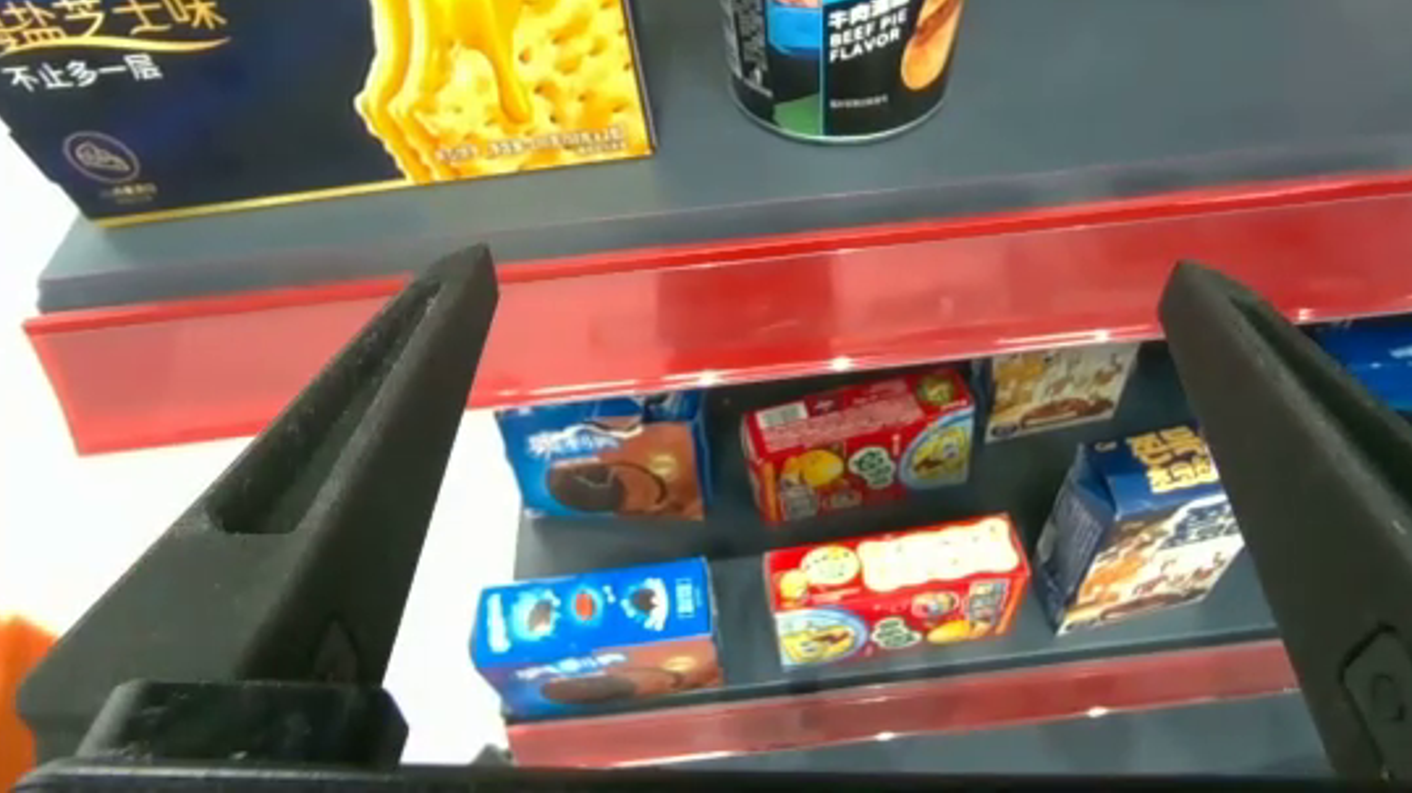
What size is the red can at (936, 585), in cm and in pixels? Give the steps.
Real span ~ 15.9 cm
Edges: (773, 611), (1027, 571)
Span in pixels = sqrt((1027 - 773)**2 + (611 - 571)**2) = 257 px
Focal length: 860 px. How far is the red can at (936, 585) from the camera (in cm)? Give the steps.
Depth = focal length * real span / span in pixels = 860 * 15.9 / 257 = 53.2 cm
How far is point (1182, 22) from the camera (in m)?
0.296
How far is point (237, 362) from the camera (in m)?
0.253
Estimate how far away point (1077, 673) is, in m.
0.566
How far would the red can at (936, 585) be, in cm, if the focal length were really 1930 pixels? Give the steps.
Depth = focal length * real span / span in pixels = 1930 * 15.9 / 257 = 119.4 cm
